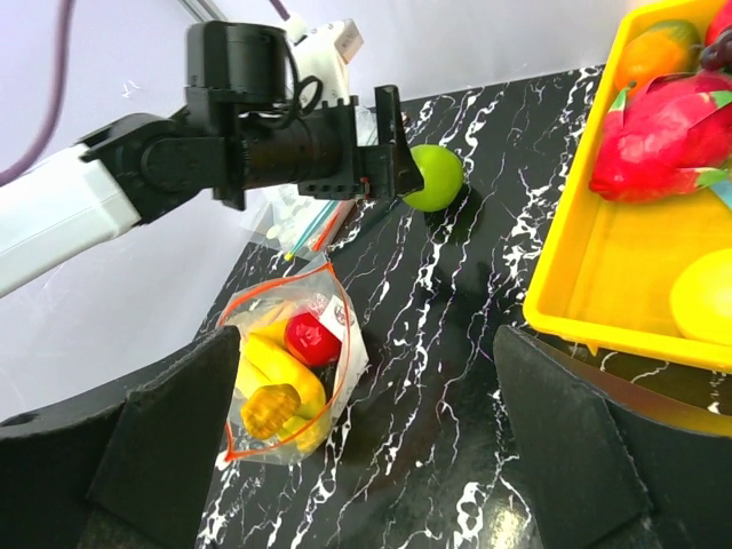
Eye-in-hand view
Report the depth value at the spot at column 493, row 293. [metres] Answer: 0.465m
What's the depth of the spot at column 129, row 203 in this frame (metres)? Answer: 0.295m
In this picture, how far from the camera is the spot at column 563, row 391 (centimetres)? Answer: 9.7cm
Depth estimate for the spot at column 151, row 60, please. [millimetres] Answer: 686mm
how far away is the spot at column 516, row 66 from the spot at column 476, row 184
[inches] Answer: 7.2in
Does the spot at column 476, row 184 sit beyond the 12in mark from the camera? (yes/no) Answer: Yes
